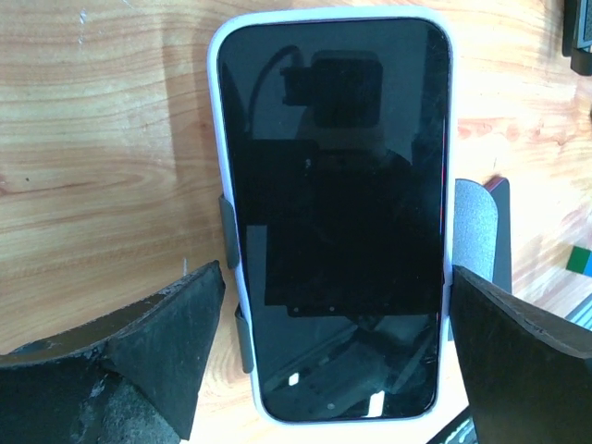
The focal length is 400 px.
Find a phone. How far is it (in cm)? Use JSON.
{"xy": [329, 76], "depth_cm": 12.1}
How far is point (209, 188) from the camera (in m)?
0.147
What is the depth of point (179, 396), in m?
0.108
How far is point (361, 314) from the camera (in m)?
0.143
